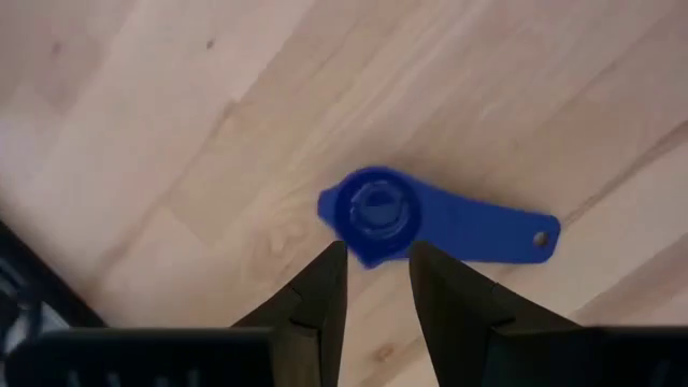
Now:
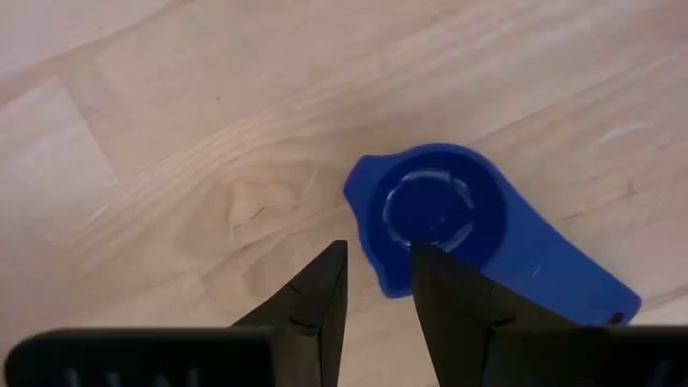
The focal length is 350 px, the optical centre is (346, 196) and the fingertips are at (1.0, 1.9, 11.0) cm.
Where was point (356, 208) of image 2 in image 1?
[326, 223]
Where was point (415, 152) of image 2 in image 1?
[348, 178]
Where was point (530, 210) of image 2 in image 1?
[440, 192]
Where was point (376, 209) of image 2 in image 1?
[342, 219]
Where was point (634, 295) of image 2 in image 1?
[553, 220]
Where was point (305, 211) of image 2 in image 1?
[311, 234]
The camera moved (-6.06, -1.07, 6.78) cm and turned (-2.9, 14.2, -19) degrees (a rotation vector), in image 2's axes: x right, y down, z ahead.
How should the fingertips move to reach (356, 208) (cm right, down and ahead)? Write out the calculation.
Same point in image 1: (326, 223)
Lens distortion: small
Corrected for the turn = (326, 223) rotated by (2.9, -14.2, 19) degrees = (232, 183)
Parallax in x = 232 − 356 = -124 px
Pixels from centre = 232 − 346 = -114 px
Depth = (focal length × move right − pixels from centre × move ahead) ÷ parallax = (350 × (-6.06) − (-114) × 6.78) ÷ (-124) = (-2121 − (-772.92)) ÷ (-124) = -1348.08 ÷ (-124) = 10.9 cm
Right of the camera = (x − centre x) × depth ÷ focal length = (356 − 346) × 10.9 ÷ 350 = 0.3 cm
Down from the camera = (y − centre y) × depth ÷ focal length = (208 − 196) × 10.9 ÷ 350 = 0.4 cm
From the fingertips = (right, down, depth) − fingertips = (0.3, 0.4, 10.9) − (1.0, 1.9, 11.0) = (-0.7, -1.5, -0.1) cm
Between the fingers? maybe
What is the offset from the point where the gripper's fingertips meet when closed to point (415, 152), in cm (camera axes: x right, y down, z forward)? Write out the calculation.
Same point in image 1: (348, 178)
Lens distortion: small
Corrected for the turn = (348, 178) rotated by (2.9, -14.2, 19) degrees = (270, 147)
Parallax in x = 270 − 415 = -145 px
Pixels from centre = 270 − 346 = -76 px
Depth = (focal length × move right − pixels from centre × move ahead) ÷ parallax = (350 × (-6.06) − (-76) × 6.78) ÷ (-145) = (-2121 − (-515.28)) ÷ (-145) = -1605.72 ÷ (-145) = 11.1 cm
Right of the camera = (x − centre x) × depth ÷ focal length = (415 − 346) × 11.1 ÷ 350 = 2.2 cm
Down from the camera = (y − centre y) × depth ÷ focal length = (152 − 196) × 11.1 ÷ 350 = -1.4 cm
From the fingertips = (right, down, depth) − fingertips = (2.2, -1.4, 11.1) − (1.0, 1.9, 11.0) = (1.2, -3.3, 0.1) cm
Between the fingers? no
